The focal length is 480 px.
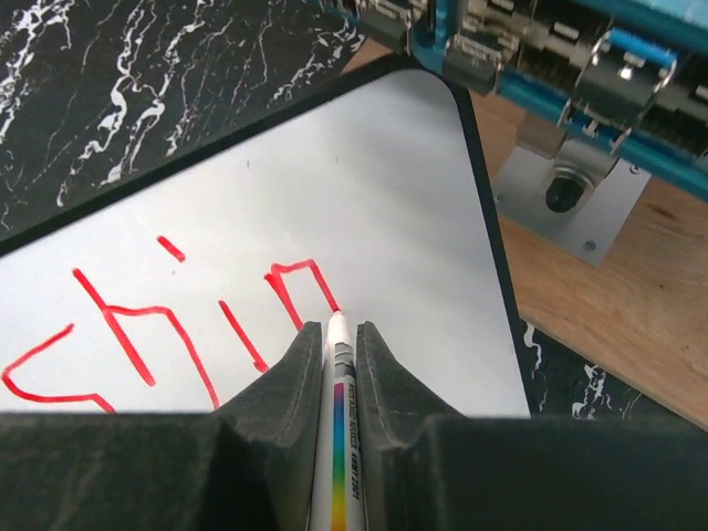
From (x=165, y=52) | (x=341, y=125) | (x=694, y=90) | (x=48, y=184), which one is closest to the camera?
(x=694, y=90)

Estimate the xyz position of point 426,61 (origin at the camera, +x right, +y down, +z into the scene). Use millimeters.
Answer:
(18, -51, 121)

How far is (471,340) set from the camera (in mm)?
196

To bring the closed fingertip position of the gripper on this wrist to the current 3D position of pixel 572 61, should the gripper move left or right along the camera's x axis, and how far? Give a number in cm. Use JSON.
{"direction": "right", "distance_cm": 5.5}

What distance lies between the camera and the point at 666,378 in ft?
1.102

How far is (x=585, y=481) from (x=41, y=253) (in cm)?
16.4

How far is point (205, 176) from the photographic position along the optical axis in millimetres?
150

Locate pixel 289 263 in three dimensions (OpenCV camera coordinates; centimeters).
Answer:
(-2.3, -0.1, 16.7)

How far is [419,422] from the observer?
0.248 feet

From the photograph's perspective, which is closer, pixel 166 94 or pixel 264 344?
pixel 264 344

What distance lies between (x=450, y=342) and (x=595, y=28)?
130 millimetres

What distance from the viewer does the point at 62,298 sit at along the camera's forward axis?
0.154 m

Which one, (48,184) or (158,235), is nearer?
(158,235)

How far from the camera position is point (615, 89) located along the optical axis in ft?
0.275

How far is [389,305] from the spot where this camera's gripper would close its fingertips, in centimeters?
4.1

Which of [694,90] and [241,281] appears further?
[241,281]

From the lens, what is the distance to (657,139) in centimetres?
10.3

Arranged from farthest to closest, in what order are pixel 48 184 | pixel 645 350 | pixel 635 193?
pixel 48 184 → pixel 635 193 → pixel 645 350

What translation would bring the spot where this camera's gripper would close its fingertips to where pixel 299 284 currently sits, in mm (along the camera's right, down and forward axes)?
(-9, -12, 22)

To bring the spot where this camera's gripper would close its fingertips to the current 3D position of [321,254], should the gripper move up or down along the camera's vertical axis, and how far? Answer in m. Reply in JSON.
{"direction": "up", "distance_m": 0.023}

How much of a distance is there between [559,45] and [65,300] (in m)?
0.158

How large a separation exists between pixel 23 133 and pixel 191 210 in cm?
44.3

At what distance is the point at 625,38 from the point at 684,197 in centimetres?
35.3

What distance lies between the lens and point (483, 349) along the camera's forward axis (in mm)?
199

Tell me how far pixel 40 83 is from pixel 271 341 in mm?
483

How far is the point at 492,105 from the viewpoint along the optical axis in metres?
0.409

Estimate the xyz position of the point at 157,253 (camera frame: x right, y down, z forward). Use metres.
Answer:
(-0.065, -0.004, 0.157)
